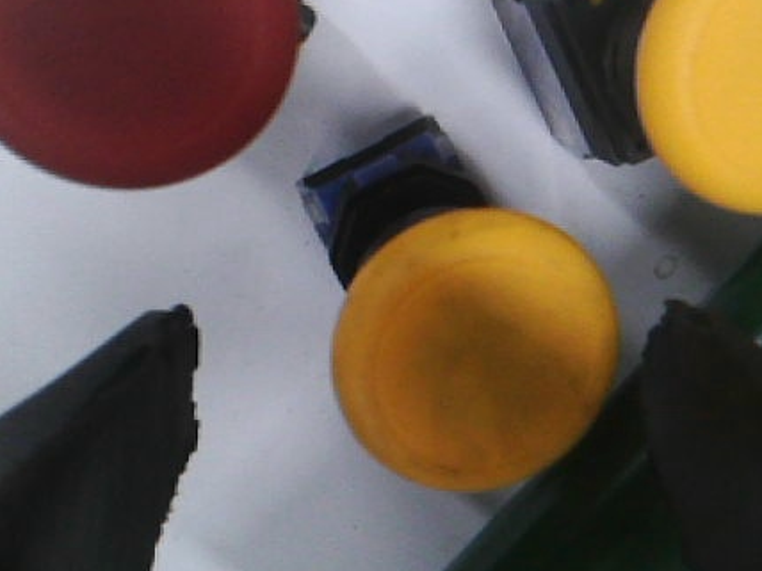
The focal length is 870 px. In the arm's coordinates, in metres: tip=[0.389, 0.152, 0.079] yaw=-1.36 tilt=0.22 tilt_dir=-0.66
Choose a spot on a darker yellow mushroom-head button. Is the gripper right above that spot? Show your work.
Darker yellow mushroom-head button: at (474, 345)
Where the gripper would land: (423, 419)
Gap right in the picture ≈ 0.005 m
Gap up in the picture ≈ 0.011 m
Picture right, in the arm's axes = (cos(yaw), sin(yaw)) = (cos(-1.36), sin(-1.36)) = (0.209, -0.978)
Picture up, in the arm's axes = (-sin(yaw), cos(yaw)) = (0.978, 0.209)
Move = gap right × picture right + gap up × picture up = 0.005 × (0.209, -0.978) + 0.011 × (0.978, 0.209) = (0.012, -0.003) m
New position = tip + move = (0.389, 0.152) + (0.012, -0.003) = (0.401, 0.149) m
Distance to move = √(0.012² + (-0.003)²) = 0.012 m
Lined up (within 0.02 m)? 0.012 < 0.02, so yes
